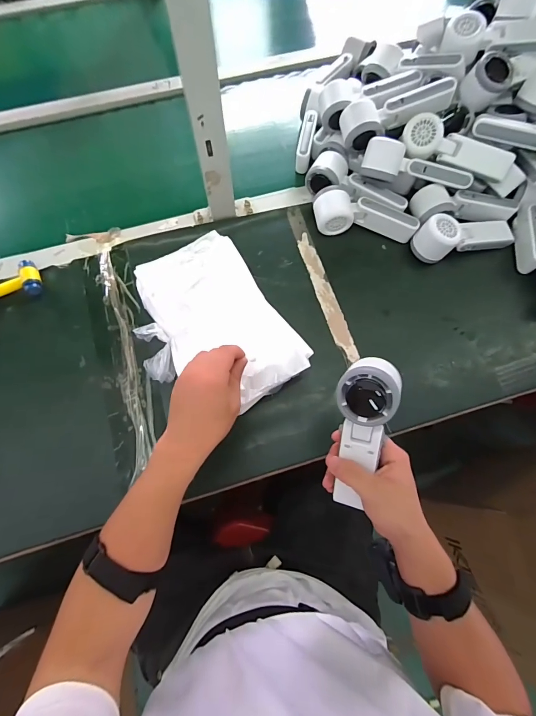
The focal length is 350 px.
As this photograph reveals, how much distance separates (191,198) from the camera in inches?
25.17

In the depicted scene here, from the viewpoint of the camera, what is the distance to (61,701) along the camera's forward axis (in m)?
0.275

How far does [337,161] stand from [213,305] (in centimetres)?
32.9

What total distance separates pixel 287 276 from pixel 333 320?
0.335 ft

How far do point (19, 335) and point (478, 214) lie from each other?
0.755 m

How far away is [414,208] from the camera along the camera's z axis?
0.566 meters

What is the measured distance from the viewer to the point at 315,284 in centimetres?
55.4

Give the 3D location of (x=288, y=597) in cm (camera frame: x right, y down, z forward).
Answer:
(2.8, 33.6, 48.8)

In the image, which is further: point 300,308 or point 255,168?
point 255,168

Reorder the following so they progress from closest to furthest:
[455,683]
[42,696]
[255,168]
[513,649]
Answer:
1. [42,696]
2. [455,683]
3. [255,168]
4. [513,649]

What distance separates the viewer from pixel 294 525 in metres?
0.591

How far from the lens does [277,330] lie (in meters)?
0.489

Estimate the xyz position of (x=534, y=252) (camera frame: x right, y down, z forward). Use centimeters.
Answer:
(41.5, -16.4, 54.2)

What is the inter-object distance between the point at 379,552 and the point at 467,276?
447mm

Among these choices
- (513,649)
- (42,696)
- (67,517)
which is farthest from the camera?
(513,649)

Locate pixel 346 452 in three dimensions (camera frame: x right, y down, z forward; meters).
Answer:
(0.083, 0.100, 0.369)

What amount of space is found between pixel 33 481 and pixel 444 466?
43.41 inches

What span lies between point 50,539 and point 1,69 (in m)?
1.903

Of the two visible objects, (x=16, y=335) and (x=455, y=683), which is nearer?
(x=455, y=683)

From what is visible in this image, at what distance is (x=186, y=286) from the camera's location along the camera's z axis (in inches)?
18.95

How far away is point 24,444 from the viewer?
0.478m

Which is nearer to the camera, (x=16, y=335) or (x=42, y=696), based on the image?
(x=42, y=696)

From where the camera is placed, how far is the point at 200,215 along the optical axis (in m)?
0.591
